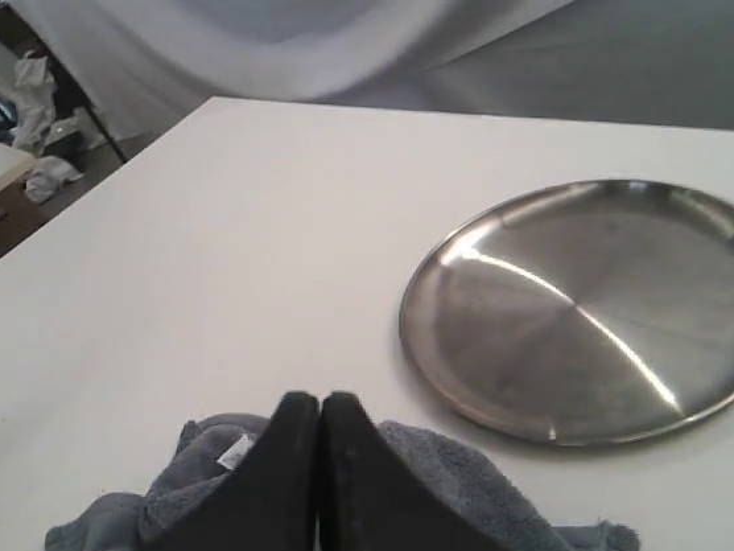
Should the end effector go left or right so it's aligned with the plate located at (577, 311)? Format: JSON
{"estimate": "right"}
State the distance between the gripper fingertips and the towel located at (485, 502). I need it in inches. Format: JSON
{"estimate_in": 10.7}
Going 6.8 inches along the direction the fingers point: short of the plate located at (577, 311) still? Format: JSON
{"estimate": true}
